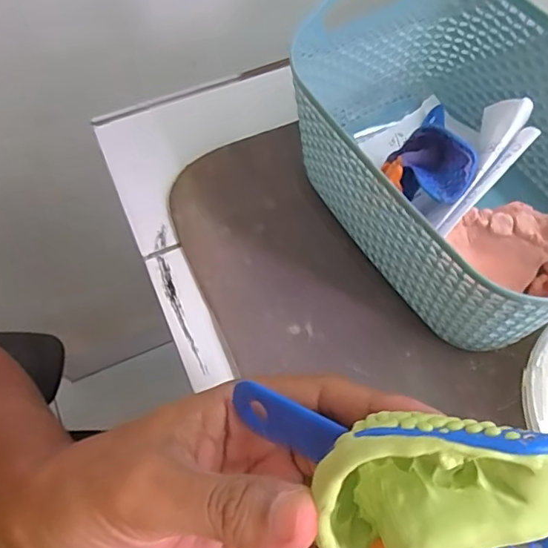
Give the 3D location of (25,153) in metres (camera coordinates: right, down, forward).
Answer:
(-0.257, -0.125, 0.567)

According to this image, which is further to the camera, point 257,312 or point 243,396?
point 257,312

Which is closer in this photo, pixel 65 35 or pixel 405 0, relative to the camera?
pixel 405 0

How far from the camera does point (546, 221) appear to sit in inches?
9.35

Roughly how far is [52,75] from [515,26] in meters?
0.414

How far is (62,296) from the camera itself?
0.751 meters

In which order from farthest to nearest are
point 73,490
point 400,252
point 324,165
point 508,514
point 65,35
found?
point 65,35 > point 324,165 > point 400,252 > point 73,490 > point 508,514

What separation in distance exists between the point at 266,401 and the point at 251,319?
9.3 cm

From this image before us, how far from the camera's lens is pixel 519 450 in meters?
0.113

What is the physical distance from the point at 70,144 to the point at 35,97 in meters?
0.067

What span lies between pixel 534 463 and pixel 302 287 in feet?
0.537

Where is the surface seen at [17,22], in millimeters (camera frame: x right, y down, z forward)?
(-205, -202, 442)

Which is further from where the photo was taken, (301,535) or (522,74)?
(522,74)

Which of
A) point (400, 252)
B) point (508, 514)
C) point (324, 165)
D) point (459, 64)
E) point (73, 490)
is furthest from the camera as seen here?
point (459, 64)

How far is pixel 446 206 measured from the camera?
0.224 meters

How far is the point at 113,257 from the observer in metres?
0.740

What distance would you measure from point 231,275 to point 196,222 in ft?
0.128

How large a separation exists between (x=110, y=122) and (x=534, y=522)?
1.001 feet

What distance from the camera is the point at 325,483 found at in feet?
0.434

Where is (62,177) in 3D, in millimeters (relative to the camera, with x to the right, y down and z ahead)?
(-238, -109, 612)

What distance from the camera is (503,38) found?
252 mm

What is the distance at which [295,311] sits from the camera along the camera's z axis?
26.0cm

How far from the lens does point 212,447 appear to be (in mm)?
178
